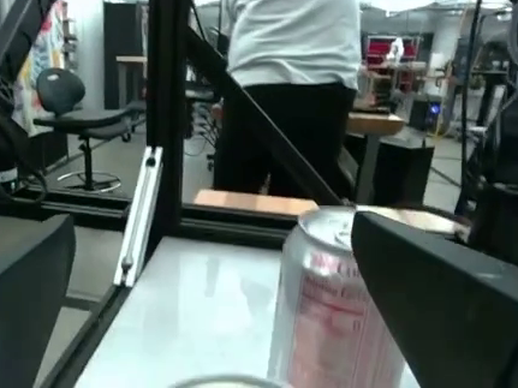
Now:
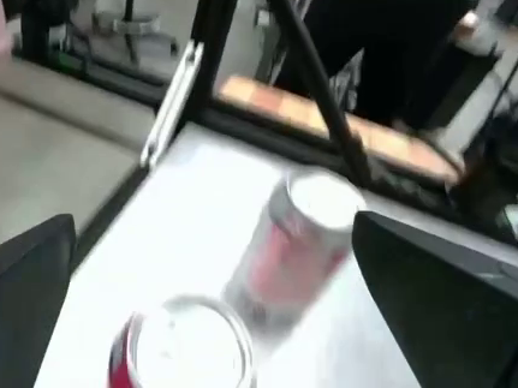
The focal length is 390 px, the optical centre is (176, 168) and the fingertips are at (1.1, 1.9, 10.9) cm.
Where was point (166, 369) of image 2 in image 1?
out of view
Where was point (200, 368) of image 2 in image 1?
out of view
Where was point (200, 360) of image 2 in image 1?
out of view
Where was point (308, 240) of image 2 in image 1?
[354, 286]
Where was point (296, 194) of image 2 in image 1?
[313, 231]
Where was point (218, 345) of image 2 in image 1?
out of view
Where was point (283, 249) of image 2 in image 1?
[326, 316]
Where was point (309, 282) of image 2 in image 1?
[368, 356]
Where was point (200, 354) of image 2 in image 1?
out of view
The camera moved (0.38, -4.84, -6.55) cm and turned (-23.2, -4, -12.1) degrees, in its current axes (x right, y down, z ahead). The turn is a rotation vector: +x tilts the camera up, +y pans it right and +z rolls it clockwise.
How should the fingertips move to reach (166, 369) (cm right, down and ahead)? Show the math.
Same point in image 1: out of view, so can't triangulate
Estimated depth ~ 15.9 cm
Right of the camera = (x - centre x) * depth / focal length = (166 - 176) * 15.9 / 390 = -0.4 cm
Down from the camera = (y - centre y) * depth / focal length = (369 - 168) * 15.9 / 390 = 8.2 cm
Offset = (right, down, depth) - fingertips = (-0.4, 8.2, 15.9) - (1.1, 1.9, 10.9) = (-1.5, 6.3, 5.0) cm
Between the fingers? no
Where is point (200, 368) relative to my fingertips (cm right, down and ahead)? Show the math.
Same point in image 1: out of view, so can't triangulate
Estimated depth ~ 16.1 cm
Right of the camera = (x - centre x) * depth / focal length = (200 - 176) * 16.1 / 390 = 1.0 cm
Down from the camera = (y - centre y) * depth / focal length = (368 - 168) * 16.1 / 390 = 8.3 cm
Offset = (right, down, depth) - fingertips = (1.0, 8.3, 16.1) - (1.1, 1.9, 10.9) = (-0.1, 6.4, 5.2) cm
Between the fingers? no
